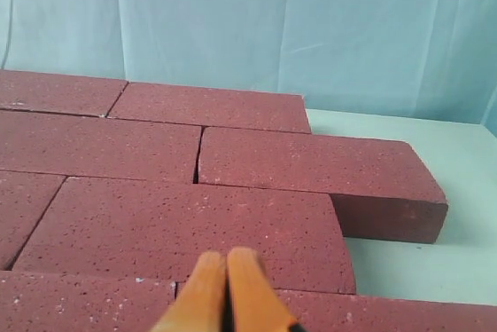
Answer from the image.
Question: how far forward along the gripper's axis is the laid bricks relative to the finger tips
Answer: 7.9 inches.

Question: Side offset from my fingertips to the laid bricks?
Answer: Left: 1.2 inches.

